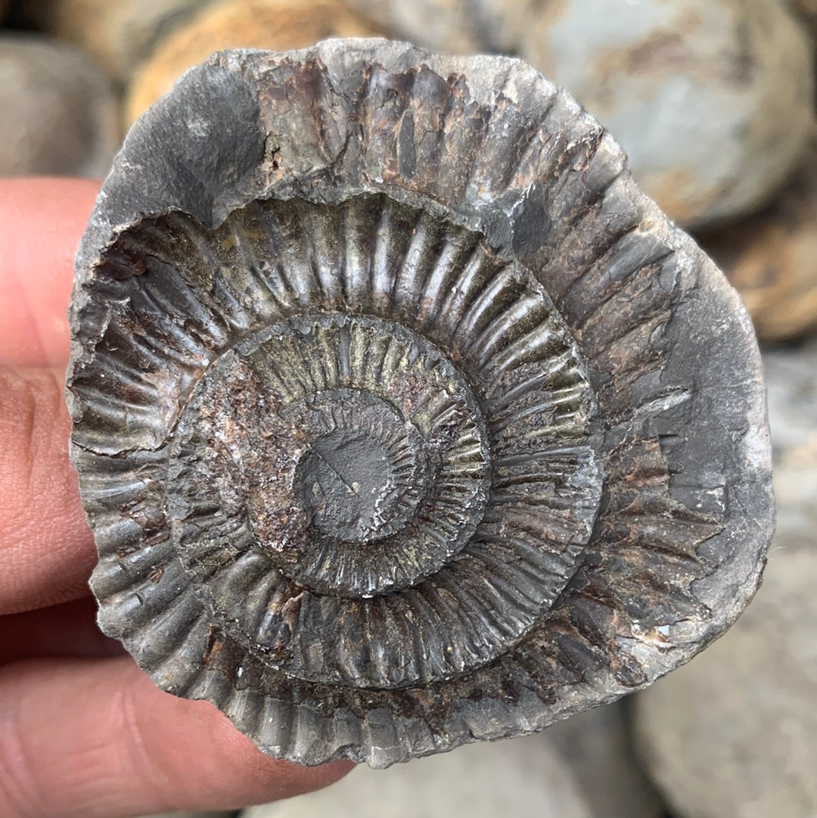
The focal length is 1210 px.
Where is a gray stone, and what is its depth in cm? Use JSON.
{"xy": [416, 295], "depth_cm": 10.0}
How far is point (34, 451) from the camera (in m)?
0.116
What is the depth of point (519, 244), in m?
0.100
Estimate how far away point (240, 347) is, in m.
0.100
